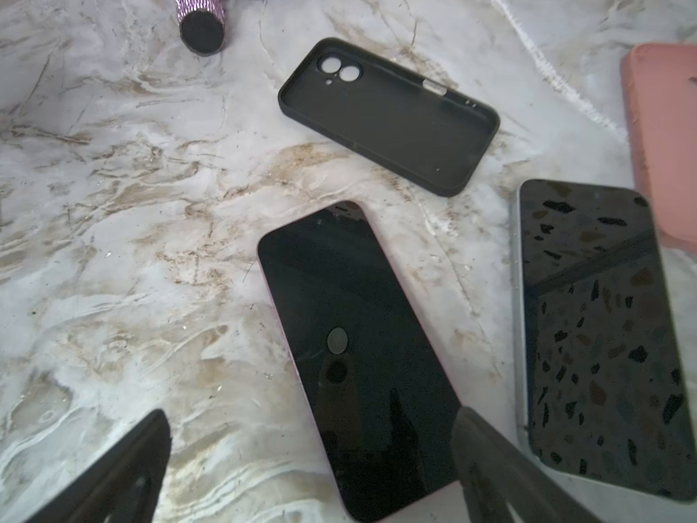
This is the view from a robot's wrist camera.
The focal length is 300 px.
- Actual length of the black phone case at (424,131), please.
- I'd guess 15.4 centimeters.
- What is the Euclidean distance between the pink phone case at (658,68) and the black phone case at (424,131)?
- Estimated: 16.3 centimeters.
